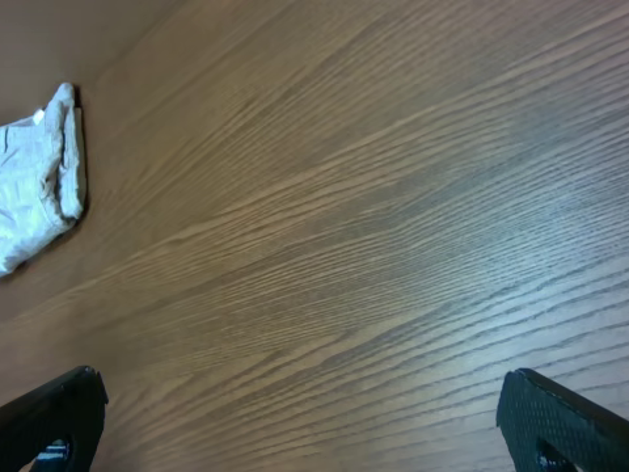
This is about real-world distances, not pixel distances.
The spot at pixel 552,317 lies at a distance from the spot at pixel 476,361 of about 57 millimetres.
The z-distance from the camera to the spot at pixel 155,333 is 480 millimetres.
The spot at pixel 476,361 appears at a camera distance of 297 millimetres.
